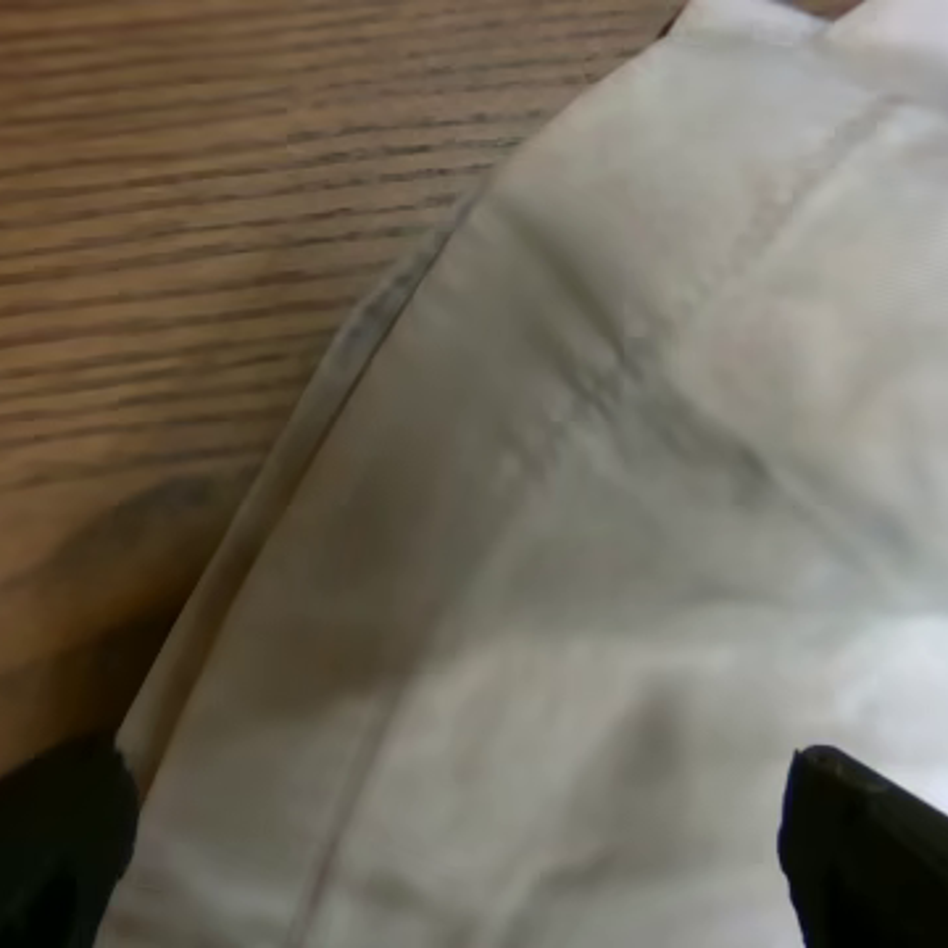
Which ways, and how much each, should the gripper shift so its fingertips land on the beige cloth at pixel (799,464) in centimeters? Return JSON. Use signs: + is left and down and forward.
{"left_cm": -5.9, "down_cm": -1.0, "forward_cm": 6.1}
